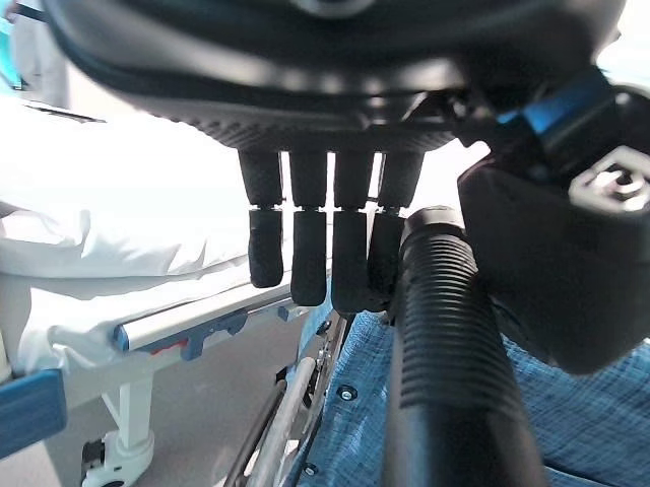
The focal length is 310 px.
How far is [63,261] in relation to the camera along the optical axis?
294 mm

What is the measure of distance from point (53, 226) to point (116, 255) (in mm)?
59

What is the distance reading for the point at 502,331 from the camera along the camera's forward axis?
7.9 cm

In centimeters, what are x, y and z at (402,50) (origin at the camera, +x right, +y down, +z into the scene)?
(1.0, -3.2, 4.8)

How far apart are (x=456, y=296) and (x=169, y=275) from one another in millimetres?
387

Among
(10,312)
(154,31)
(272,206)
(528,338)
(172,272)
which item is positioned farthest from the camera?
(172,272)

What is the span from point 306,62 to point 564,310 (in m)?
0.07

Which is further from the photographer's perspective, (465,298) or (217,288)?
(217,288)

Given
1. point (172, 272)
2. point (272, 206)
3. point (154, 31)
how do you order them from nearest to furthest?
point (154, 31) < point (272, 206) < point (172, 272)

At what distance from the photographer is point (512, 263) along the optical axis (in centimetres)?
6.6

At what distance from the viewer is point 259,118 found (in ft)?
0.21

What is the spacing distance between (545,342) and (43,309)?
1.247 feet

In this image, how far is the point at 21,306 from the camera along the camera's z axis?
27.1cm

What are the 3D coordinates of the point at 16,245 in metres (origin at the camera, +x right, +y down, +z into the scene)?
(-0.279, -0.007, 0.262)

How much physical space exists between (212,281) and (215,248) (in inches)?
1.79

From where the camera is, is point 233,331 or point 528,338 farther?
point 233,331

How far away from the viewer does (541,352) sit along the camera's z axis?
0.07m

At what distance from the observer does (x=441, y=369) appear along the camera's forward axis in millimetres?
54

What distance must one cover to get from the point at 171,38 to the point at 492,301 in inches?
3.21

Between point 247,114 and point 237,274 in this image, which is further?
point 237,274

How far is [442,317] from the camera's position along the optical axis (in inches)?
2.47

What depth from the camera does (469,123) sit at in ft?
0.20

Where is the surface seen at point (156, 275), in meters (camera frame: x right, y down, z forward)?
(-0.219, 0.026, 0.368)
